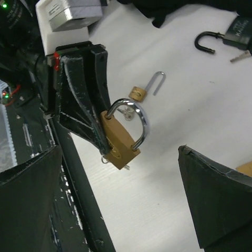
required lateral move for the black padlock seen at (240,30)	right
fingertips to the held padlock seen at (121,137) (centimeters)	8.8
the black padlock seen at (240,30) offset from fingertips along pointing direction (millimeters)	285
